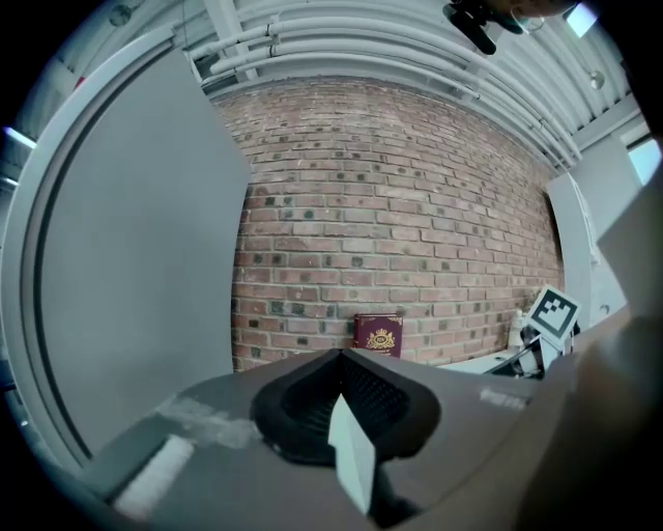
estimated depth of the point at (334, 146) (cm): 59
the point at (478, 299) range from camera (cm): 53
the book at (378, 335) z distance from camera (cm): 47
